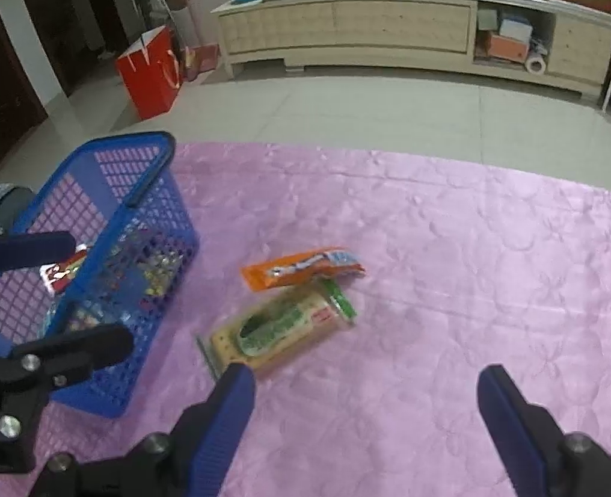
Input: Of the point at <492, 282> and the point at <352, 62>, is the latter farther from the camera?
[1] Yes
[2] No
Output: 1
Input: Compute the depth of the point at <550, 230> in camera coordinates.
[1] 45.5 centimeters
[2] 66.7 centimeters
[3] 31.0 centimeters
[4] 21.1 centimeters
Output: 3
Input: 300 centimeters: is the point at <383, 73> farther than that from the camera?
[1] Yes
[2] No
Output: 2
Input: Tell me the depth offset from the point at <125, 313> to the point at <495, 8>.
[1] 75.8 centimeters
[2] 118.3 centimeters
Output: 1
